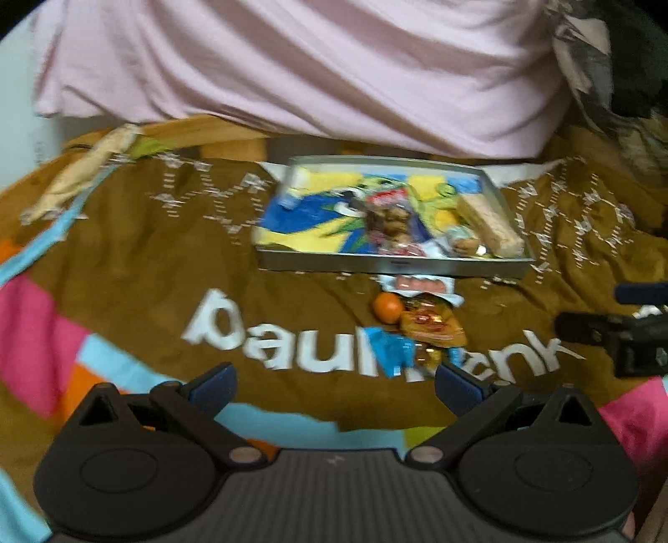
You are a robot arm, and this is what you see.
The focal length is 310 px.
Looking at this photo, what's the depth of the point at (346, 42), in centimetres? 41.6 centimetres
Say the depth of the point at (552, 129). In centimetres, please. 51.9 centimetres
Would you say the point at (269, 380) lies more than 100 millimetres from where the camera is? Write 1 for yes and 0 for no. 1
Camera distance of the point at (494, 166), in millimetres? 535 millimetres
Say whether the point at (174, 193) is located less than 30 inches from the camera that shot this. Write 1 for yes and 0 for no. 1
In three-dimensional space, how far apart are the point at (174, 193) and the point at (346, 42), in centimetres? 38.9 centimetres
